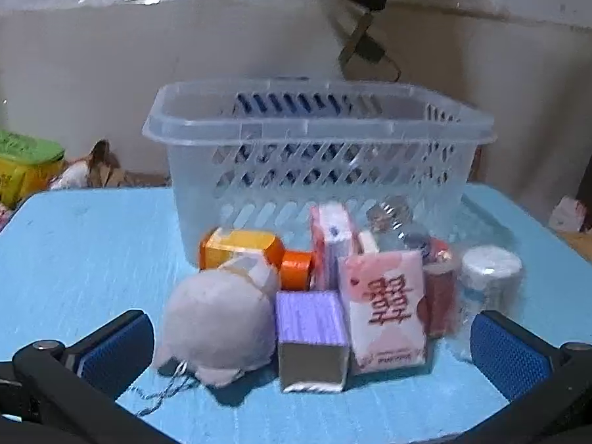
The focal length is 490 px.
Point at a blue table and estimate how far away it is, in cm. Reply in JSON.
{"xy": [62, 283], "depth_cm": 34.2}
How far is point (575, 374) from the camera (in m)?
0.080
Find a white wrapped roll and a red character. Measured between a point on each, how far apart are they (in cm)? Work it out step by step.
White wrapped roll: at (489, 283), depth ≈ 26.7 cm
Red character: at (384, 312), depth ≈ 26.9 cm
Gap in the image plane ≈ 6.4 cm
Depth gap = 26.9 − 26.7 = 0.2 cm
Straight-line distance = √(gap in the image plane² + depth gap²) = √(6.4² + 0.2²) = 6.4 cm
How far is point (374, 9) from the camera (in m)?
1.005
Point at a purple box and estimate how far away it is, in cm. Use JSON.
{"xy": [312, 332], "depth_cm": 25.8}
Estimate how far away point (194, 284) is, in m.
0.266
